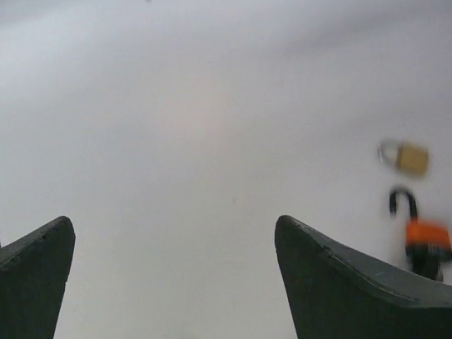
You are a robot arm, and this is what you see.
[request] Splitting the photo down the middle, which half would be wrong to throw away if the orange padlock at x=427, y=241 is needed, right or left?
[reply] Right.
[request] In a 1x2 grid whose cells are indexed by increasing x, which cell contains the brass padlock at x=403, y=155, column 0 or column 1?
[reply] Column 1.
